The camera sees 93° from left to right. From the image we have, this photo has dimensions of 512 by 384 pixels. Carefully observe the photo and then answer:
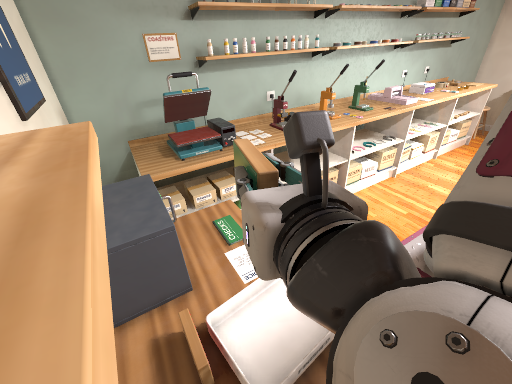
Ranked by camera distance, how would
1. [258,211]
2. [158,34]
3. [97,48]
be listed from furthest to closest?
[158,34]
[97,48]
[258,211]

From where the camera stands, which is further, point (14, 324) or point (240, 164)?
point (240, 164)

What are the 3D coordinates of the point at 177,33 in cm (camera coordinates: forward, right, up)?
(168.1, -54.4, 109.9)

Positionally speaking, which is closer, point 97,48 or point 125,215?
point 125,215

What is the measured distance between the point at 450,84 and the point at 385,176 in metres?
1.73

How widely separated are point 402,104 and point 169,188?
2.43 meters

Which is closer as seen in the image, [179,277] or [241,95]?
[179,277]

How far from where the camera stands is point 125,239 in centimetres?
55.7

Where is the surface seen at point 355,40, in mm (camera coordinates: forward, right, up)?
(2488, 1021, 1555)

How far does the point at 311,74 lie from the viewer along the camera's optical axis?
2391mm

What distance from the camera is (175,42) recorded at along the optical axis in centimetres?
169.2

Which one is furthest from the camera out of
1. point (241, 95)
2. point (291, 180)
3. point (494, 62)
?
point (494, 62)

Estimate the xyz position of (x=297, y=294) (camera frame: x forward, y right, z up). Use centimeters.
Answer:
(11.6, 2.0, -4.9)

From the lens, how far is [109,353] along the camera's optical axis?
0.07m

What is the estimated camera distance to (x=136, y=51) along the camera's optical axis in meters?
1.61

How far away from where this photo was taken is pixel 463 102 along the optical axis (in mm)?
3587

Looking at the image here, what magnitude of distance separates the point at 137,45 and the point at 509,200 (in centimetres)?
199.4

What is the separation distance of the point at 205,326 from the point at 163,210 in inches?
12.67

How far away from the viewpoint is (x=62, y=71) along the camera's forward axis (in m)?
1.47

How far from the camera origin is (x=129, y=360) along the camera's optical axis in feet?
1.86

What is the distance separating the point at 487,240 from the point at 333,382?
6.9 centimetres

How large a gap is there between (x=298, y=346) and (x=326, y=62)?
2555mm

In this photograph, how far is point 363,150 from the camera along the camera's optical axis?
8.255 feet
